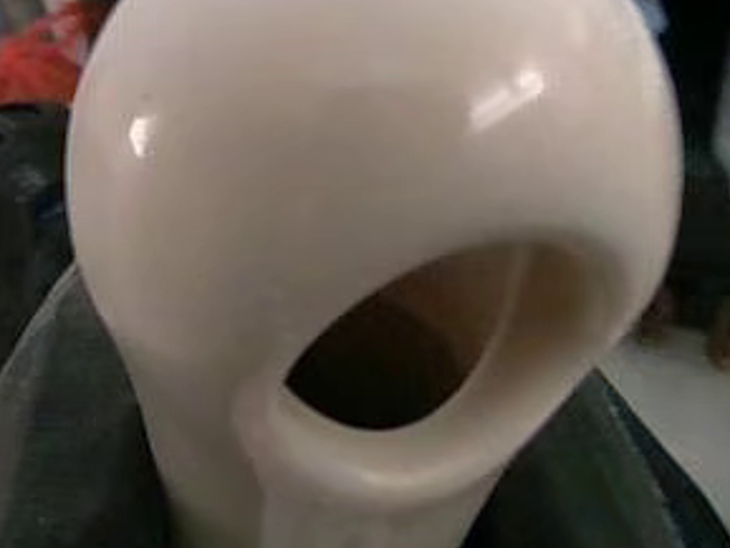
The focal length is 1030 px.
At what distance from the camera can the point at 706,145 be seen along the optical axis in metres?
0.86

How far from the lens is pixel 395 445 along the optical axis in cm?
6.0

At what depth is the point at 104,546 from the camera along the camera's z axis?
0.06 m

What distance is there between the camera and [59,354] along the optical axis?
6.9 cm

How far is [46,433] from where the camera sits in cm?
6.4

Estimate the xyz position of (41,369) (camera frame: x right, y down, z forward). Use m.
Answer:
(-0.022, 0.007, 0.069)

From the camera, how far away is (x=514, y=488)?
0.07 meters

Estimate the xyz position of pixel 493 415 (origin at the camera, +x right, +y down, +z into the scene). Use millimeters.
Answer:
(7, 8, 61)

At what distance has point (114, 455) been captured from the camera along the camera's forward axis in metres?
0.06

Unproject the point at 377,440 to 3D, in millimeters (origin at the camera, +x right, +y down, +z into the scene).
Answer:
(1, 9, 60)

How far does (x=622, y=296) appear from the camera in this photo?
6.1 centimetres

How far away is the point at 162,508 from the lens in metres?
0.07
